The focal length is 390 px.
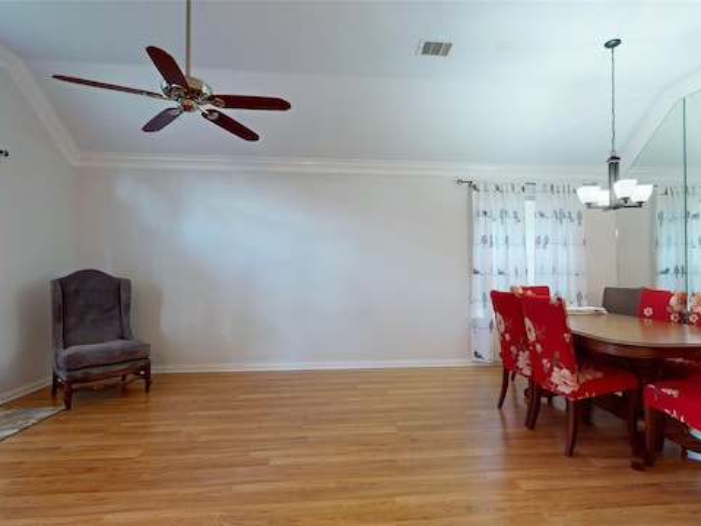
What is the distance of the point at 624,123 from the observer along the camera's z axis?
387cm

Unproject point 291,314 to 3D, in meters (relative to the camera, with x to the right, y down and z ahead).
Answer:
(-0.65, 0.59, 4.47)

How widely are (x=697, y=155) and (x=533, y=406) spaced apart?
3.08 meters

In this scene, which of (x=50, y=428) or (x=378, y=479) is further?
(x=50, y=428)

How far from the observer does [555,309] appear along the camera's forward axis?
2.17 meters

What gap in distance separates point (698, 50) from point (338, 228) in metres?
3.58

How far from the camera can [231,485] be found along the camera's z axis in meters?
2.08

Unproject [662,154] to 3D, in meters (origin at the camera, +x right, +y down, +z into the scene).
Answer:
(3.34, -1.17, 3.86)

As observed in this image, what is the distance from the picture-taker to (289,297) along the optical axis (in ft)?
14.7

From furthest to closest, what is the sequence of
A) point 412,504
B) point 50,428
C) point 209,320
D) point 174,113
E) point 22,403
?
point 209,320 → point 22,403 → point 50,428 → point 174,113 → point 412,504

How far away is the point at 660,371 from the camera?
220 centimetres

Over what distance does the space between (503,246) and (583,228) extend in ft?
3.34

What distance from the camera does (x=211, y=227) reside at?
4.48 m

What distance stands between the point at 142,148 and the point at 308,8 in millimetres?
2604

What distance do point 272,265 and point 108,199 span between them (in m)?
1.89

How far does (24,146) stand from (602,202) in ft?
16.7

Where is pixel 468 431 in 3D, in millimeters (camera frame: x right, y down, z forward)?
(820, 1166, 2614)

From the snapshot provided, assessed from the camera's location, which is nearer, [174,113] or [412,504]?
[412,504]

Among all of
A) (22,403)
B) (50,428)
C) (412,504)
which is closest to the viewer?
(412,504)

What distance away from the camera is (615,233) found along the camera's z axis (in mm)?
4456

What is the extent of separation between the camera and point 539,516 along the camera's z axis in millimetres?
1702

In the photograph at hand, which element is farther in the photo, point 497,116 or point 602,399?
point 497,116

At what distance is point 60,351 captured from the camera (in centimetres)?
353
